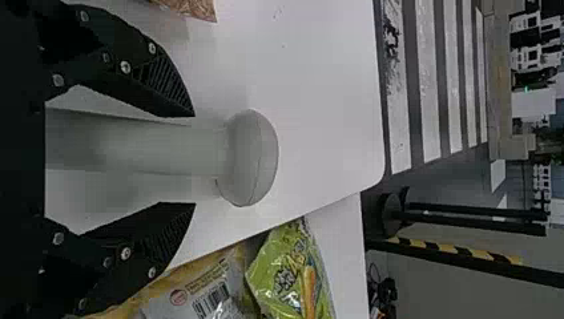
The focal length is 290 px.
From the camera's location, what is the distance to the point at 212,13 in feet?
0.726

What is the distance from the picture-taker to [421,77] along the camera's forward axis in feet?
9.029

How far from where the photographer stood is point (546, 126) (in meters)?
11.118

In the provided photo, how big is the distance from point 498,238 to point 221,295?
2.358 meters

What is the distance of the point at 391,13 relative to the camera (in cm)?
230.1

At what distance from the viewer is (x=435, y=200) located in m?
3.012

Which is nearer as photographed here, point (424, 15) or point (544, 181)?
point (424, 15)

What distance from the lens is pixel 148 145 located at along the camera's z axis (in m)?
0.174

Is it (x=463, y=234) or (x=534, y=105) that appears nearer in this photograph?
(x=463, y=234)

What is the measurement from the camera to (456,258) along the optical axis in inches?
45.45

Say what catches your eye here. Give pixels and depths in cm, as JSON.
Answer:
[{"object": "scanner", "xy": [249, 160], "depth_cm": 18.7}]

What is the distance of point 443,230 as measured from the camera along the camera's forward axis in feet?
7.443

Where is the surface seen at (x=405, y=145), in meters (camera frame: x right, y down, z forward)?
(1.004, -0.108, 2.445)

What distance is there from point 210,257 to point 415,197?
8.768ft

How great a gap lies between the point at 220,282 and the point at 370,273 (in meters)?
1.953

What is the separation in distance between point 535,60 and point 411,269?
7.647m

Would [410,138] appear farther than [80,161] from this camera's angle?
Yes

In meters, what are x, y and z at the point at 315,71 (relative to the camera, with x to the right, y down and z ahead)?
(0.035, -0.103, 0.341)
